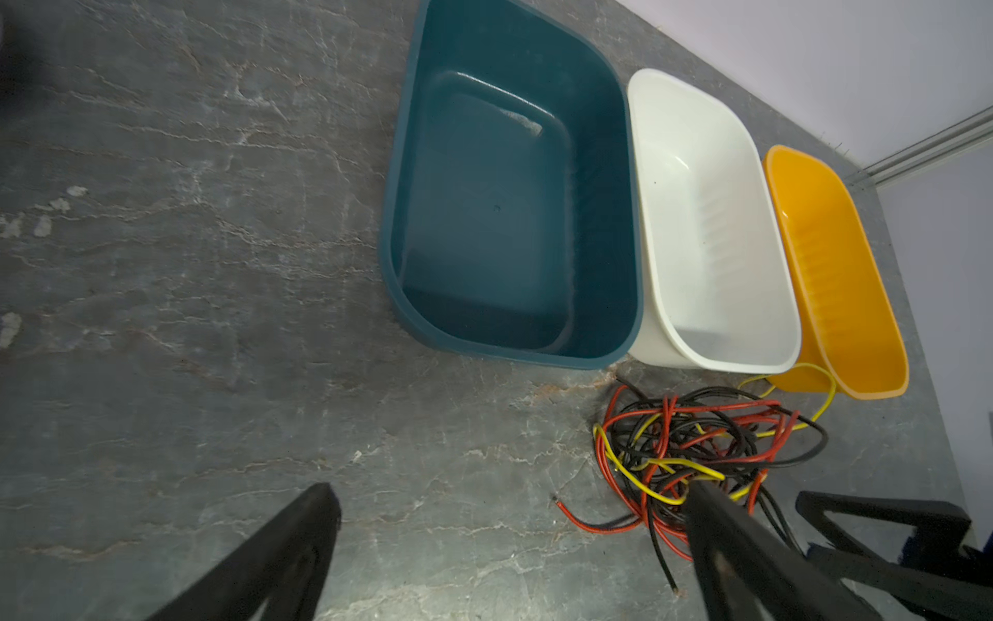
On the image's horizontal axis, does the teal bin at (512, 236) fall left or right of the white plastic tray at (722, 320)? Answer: left
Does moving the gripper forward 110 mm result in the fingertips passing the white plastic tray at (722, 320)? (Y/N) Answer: N
